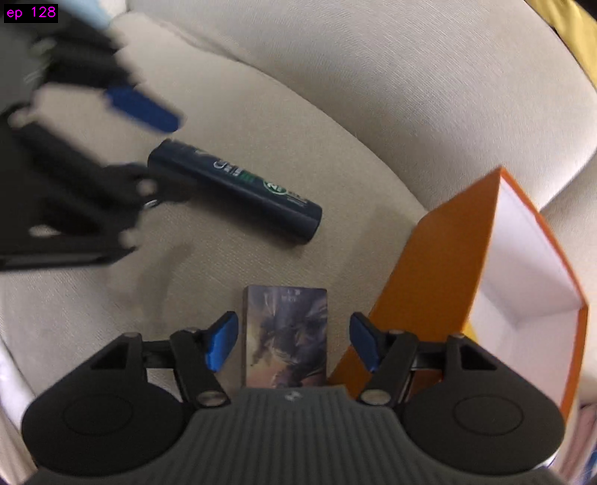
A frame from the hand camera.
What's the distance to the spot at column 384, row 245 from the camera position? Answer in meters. approx. 0.256 meters
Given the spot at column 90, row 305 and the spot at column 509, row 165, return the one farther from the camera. the spot at column 509, row 165
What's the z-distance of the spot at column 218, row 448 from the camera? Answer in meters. approx. 0.040 meters
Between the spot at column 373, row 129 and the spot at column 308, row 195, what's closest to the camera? the spot at column 308, row 195
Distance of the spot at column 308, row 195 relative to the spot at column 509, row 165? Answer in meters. approx. 0.234 meters
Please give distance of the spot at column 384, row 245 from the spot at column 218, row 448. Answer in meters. approx. 0.243 meters
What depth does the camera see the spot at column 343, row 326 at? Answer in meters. approx. 0.219 meters
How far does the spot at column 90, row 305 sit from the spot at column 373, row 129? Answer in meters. approx. 0.325 meters
